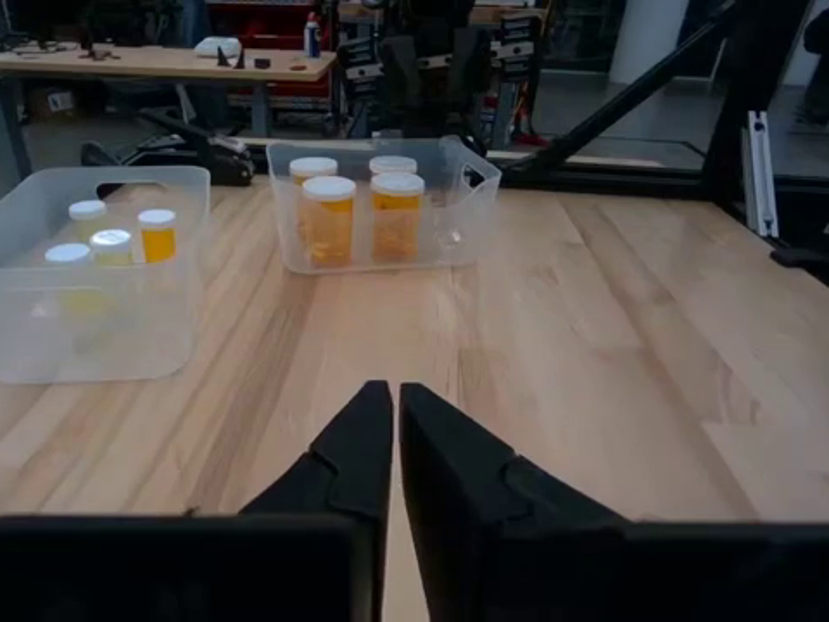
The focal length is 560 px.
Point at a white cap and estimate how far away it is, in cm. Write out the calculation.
Pixel: (323, 189)
Endpoints: (303, 189), (354, 189)
Span in pixels = 354 - 303 = 51 px
Actual span: about 4.4 cm
Distance from the camera = focal length * actual span / span in pixels = 560 * 4.4 / 51 = 48.3 cm
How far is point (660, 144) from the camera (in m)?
3.895
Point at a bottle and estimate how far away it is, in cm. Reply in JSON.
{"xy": [154, 218], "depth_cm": 41.6}
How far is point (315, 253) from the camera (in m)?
0.491
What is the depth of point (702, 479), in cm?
30.5
